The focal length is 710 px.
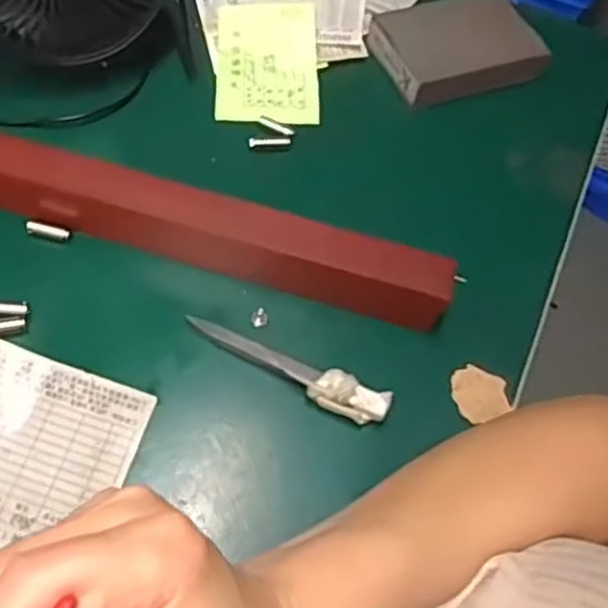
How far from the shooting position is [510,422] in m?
0.32

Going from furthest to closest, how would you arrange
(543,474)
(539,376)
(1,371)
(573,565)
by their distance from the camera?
1. (539,376)
2. (1,371)
3. (543,474)
4. (573,565)

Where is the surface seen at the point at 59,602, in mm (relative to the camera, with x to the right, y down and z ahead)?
(-58, 70, 168)

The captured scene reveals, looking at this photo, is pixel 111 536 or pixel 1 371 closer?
pixel 111 536

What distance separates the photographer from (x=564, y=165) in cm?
47.8

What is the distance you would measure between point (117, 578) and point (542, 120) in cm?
41.9

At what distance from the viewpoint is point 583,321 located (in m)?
1.99

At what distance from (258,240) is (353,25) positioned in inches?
8.27

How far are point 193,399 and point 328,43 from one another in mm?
269

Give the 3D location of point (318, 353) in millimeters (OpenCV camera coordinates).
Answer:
(6, 25, 378)

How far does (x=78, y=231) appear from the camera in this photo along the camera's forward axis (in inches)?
15.32

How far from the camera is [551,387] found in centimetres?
202.4

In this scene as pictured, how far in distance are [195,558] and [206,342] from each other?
18.3 centimetres

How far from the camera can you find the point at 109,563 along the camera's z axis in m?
0.18

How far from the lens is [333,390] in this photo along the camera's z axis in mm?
354

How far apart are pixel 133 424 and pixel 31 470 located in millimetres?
51

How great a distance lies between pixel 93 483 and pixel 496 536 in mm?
172

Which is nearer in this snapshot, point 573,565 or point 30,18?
point 573,565

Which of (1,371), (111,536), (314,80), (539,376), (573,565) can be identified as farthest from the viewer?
(539,376)

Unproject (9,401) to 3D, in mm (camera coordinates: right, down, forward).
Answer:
(-143, 47, 336)

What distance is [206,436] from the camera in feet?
1.14

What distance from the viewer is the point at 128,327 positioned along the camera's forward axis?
0.36 metres

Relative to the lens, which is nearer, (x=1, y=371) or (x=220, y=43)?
(x=1, y=371)
